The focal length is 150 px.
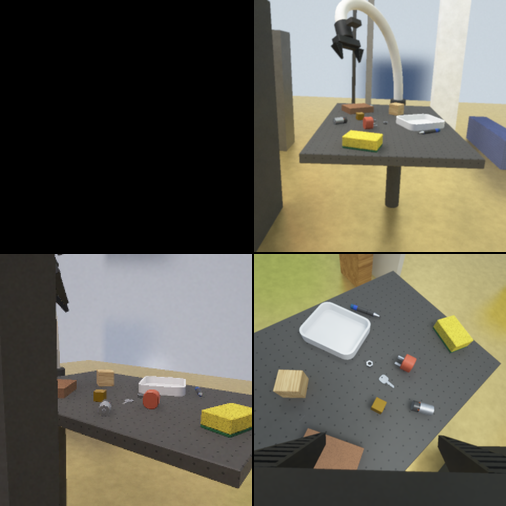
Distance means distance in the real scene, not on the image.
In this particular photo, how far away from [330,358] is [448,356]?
34.5 cm

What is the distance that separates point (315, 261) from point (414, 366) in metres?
1.753

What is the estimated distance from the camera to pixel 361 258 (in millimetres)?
1232

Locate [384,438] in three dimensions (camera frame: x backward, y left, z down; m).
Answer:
(-0.353, -0.011, 0.135)

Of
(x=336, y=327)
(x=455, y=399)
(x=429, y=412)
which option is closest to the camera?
(x=429, y=412)

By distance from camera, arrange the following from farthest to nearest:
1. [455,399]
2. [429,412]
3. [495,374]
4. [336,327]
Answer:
1. [495,374]
2. [336,327]
3. [455,399]
4. [429,412]

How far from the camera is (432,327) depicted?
19.96 inches

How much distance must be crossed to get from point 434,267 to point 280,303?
1.668 m

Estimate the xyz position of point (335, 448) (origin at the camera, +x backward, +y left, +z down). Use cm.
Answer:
(-30.7, 8.9, 13.7)

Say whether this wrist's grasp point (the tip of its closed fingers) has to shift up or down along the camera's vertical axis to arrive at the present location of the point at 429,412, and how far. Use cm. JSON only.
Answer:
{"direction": "down", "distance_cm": 2.8}

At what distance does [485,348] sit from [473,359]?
115.1 centimetres

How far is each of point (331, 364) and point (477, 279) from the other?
2197mm

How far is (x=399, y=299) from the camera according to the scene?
0.538 meters

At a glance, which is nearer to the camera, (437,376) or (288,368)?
(288,368)

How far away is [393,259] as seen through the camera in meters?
1.279

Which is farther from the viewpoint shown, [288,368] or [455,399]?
[455,399]

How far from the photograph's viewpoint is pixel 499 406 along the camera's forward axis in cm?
117.9

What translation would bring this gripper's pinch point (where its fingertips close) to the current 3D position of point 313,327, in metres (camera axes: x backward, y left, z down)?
(-0.312, 0.193, -0.202)

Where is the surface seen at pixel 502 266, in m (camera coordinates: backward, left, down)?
(-1.968, -1.563, -1.447)

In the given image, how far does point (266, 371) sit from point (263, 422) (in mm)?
125

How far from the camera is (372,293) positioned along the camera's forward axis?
531 mm

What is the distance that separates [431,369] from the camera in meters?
0.443

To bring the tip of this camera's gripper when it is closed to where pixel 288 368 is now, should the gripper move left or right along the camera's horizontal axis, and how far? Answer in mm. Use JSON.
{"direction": "left", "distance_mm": 231}

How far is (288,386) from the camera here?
1.056 feet

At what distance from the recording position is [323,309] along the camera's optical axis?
463 millimetres

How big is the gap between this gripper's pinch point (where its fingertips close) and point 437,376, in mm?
350
